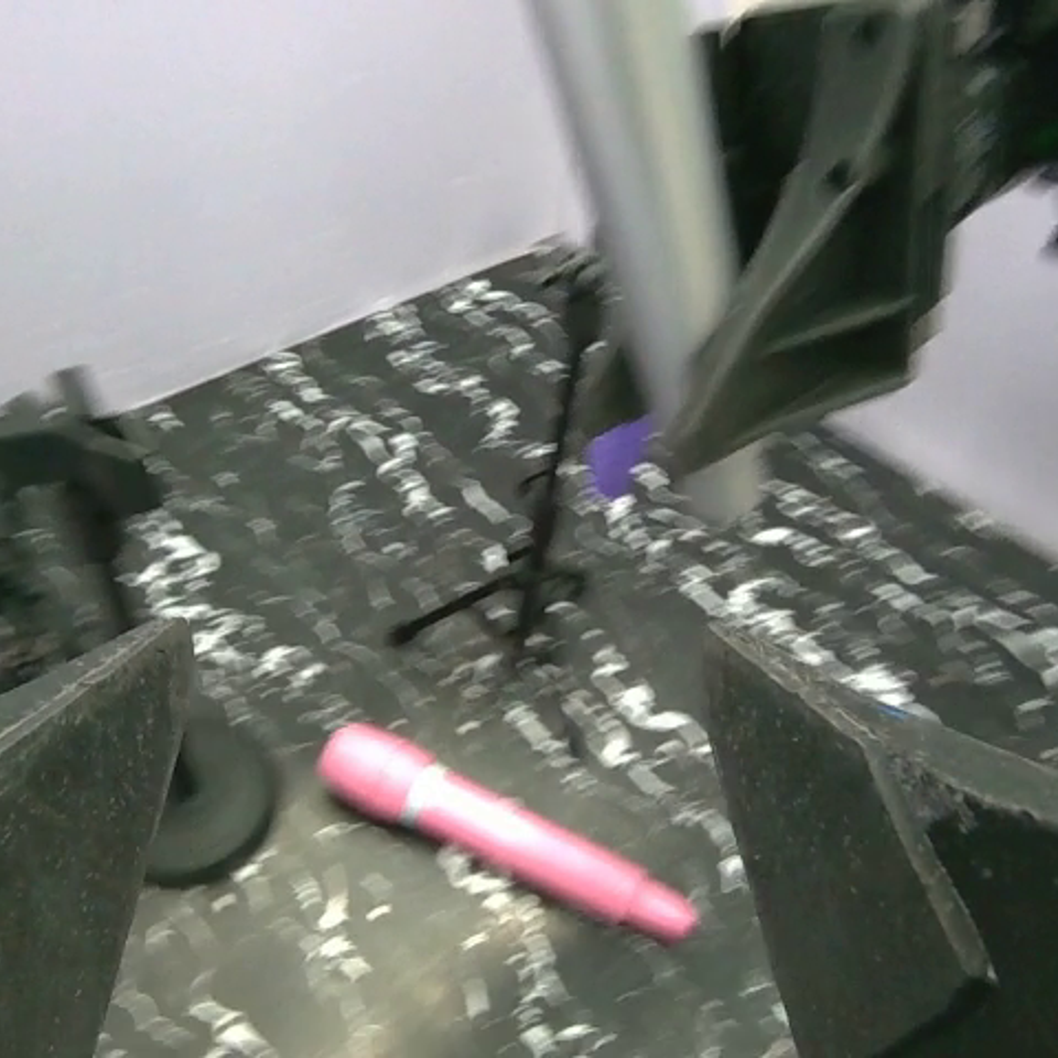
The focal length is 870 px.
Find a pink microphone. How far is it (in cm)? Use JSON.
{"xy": [375, 770], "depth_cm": 52.3}
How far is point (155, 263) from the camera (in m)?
0.737
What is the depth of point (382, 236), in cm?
88.8
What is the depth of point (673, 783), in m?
0.571
